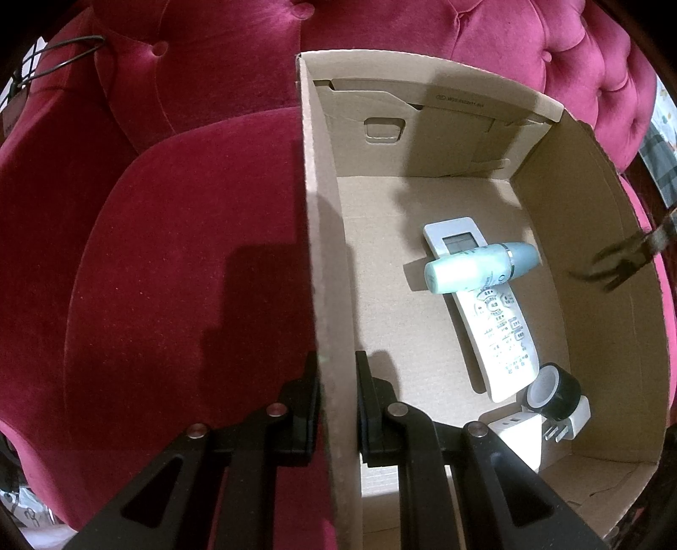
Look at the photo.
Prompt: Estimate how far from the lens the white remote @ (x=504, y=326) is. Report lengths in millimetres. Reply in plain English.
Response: Depth: 144 mm.

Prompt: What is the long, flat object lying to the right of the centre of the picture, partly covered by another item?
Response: It is a white remote control.

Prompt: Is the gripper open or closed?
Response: The gripper is nearly closed, with one jaw on either side of a thin wall.

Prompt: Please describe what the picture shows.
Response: The picture shows a black gripper at the edge of an open cardboard box, which rests on a red tufted seat and holds a white remote control, a pale teal bottle, and several small white and black items.

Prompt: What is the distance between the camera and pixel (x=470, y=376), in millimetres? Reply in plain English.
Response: The depth is 156 mm.

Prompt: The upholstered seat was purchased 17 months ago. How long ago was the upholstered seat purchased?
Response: The upholstered seat was purchased 17 months ago.

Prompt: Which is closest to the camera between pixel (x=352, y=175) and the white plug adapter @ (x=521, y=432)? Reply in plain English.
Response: The white plug adapter @ (x=521, y=432), by the look of it.

